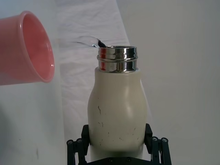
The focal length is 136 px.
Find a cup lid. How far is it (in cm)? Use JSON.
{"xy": [24, 48], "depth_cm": 10.1}
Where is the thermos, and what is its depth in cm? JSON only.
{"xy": [116, 117], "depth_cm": 13.9}
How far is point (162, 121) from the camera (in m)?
0.737
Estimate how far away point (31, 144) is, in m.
0.227
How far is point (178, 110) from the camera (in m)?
0.747
